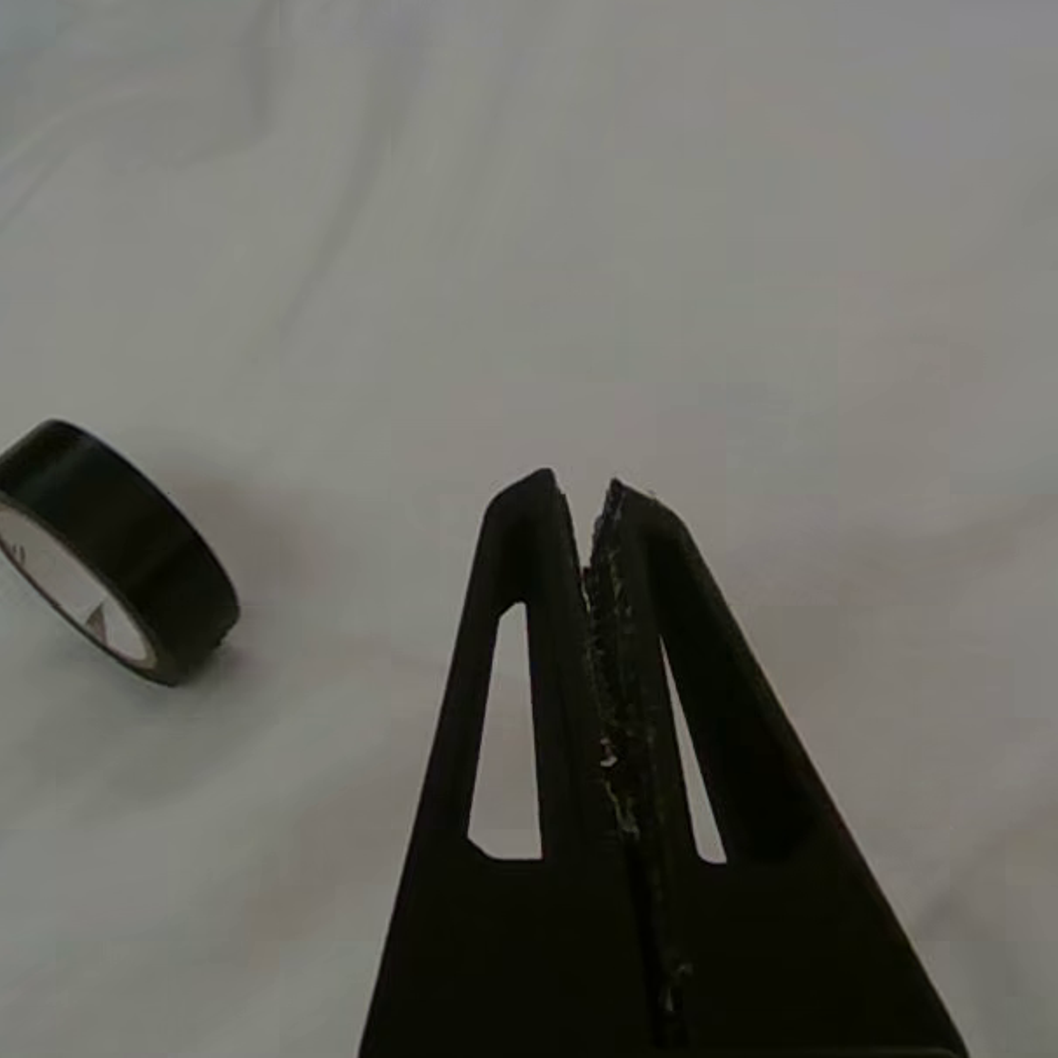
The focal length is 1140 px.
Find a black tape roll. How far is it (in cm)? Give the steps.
Pixel: (103, 543)
Edges: (7, 450), (210, 652)
Size in pixels = √((210 − 7)² + (652 − 450)²) = 286 px
Physical size ≈ 5.5 cm
Depth = focal length × physical size / size in pixels = 1140 × 5.5 / 286 = 21.9 cm
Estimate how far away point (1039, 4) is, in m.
0.28
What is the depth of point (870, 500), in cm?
23.7
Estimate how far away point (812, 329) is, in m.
0.25
